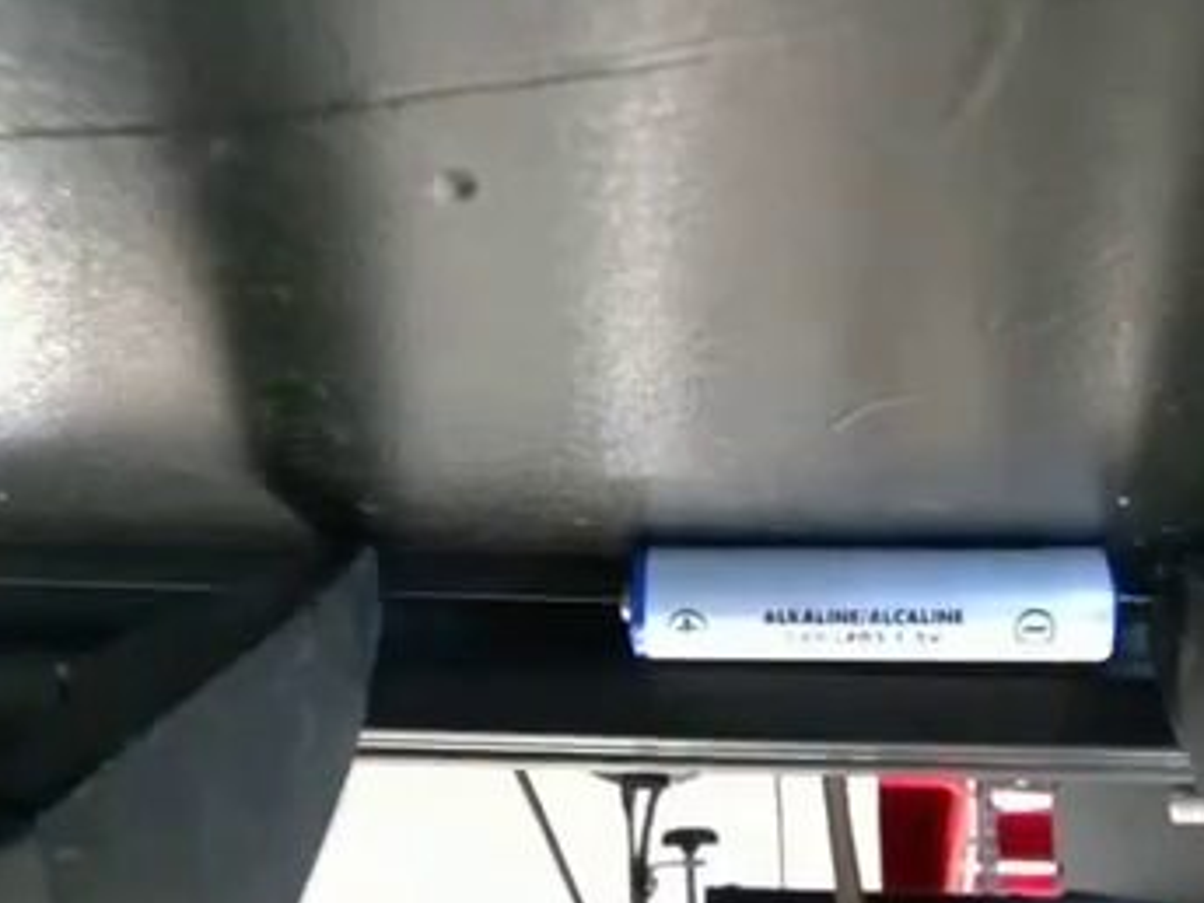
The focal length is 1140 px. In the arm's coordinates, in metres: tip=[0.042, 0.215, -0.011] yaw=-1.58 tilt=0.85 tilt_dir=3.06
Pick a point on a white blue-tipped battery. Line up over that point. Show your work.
White blue-tipped battery: at (722, 603)
Going straight down, the gripper lands at: (772, 599)
Offset right in the picture ≈ -0.005 m
Offset up in the picture ≈ 0.004 m
Picture right, in the arm's axes = (cos(yaw), sin(yaw)) = (cos(-1.58), sin(-1.58)) = (-0.009, -1.000)
Picture up, in the arm's axes = (-sin(yaw), cos(yaw)) = (1.000, -0.009)
Move = offset right · picture right + offset up · picture up = -0.005 · (-0.009, -1.000) + 0.004 · (1.000, -0.009) = (0.004, 0.005) m
New position = tip + move = (0.042, 0.215) + (0.004, 0.005) = (0.046, 0.220) m
Distance to move = √(0.004² + 0.005²) = 0.006 m
Already lined up (within 0.02 m)? 0.006 < 0.02, so yes
